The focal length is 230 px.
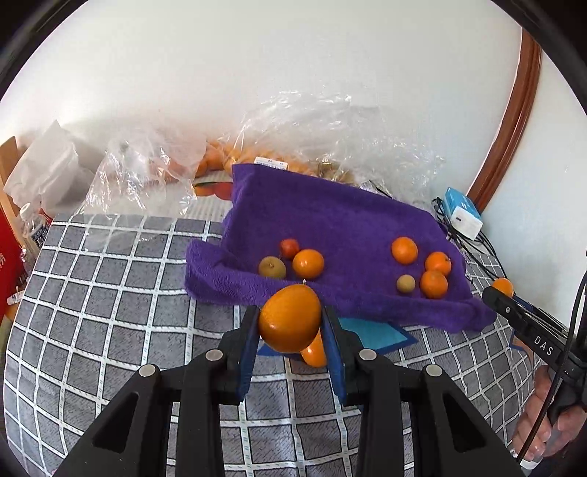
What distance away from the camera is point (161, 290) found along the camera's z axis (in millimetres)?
196

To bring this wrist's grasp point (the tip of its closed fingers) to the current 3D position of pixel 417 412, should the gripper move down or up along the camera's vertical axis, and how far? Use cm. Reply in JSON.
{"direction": "down", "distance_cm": 1.9}

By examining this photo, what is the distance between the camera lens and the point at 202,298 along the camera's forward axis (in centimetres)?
19.3

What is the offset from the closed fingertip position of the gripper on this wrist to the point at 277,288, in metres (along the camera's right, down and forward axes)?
(-0.010, -0.005, 0.059)

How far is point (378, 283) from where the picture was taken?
0.258 metres

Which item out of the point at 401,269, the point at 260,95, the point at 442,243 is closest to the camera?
the point at 401,269

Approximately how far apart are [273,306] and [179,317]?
0.121 metres

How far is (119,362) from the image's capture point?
13.6 centimetres

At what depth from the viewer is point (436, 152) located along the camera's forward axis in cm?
44.5

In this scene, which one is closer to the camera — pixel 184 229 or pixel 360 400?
pixel 360 400

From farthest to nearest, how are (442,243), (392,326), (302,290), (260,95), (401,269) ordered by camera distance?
(260,95), (442,243), (401,269), (392,326), (302,290)

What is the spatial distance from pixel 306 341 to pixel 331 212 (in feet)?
0.863

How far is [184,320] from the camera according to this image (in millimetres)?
178

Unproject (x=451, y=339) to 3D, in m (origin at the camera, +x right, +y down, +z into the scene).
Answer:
(0.211, 0.112, 0.222)

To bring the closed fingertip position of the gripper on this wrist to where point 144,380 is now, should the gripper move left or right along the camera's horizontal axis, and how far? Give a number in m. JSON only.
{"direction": "left", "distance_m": 0.049}

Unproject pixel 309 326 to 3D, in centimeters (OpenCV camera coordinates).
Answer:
(0.9, 3.5, 10.4)

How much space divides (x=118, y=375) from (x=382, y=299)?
0.256 meters

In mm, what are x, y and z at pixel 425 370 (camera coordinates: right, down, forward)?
(48, 42, 61)

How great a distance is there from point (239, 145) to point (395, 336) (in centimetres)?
37.1

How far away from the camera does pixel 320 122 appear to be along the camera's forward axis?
365mm

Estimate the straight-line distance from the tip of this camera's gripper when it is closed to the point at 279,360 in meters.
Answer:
0.073

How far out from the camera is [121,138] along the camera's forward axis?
24.8cm

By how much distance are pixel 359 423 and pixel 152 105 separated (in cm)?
59.6

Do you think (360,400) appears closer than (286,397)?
Yes

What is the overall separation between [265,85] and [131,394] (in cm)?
46.6

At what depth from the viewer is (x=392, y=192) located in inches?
15.25

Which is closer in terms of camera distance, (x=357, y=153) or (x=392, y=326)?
(x=392, y=326)
